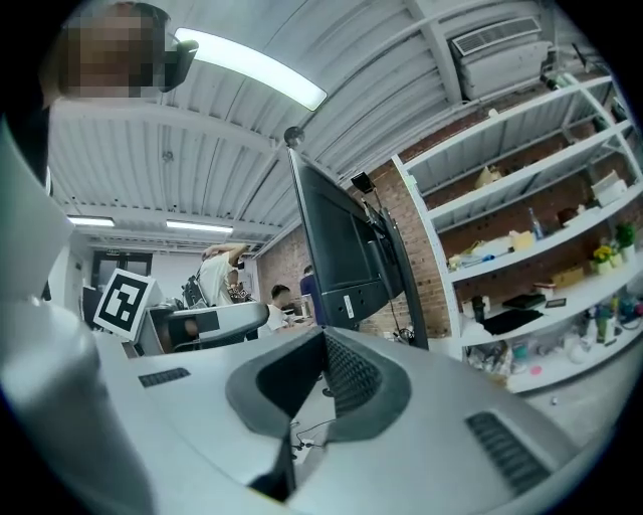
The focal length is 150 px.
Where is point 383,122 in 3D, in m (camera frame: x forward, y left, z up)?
(1.470, -0.759, 1.660)

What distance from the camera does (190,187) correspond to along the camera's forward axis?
1785 mm

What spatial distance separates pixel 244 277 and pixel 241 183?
110.78 inches

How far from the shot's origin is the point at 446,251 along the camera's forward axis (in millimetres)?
1242

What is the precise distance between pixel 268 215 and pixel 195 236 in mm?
1866

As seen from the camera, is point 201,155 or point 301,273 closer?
point 201,155

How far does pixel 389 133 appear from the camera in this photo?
163.5 cm

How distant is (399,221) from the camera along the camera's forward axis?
1.625m

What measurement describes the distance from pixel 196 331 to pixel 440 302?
5.883ft

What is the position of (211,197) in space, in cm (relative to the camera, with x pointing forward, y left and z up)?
(214.0, 188.3, 96.0)

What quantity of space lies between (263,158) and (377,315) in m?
2.521

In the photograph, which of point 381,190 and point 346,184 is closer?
point 381,190

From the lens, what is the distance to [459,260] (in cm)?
77.2

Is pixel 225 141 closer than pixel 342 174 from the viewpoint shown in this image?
Yes

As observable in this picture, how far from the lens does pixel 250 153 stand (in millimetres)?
1615

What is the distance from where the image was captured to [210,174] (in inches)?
67.49

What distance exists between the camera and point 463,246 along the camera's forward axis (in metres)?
1.124
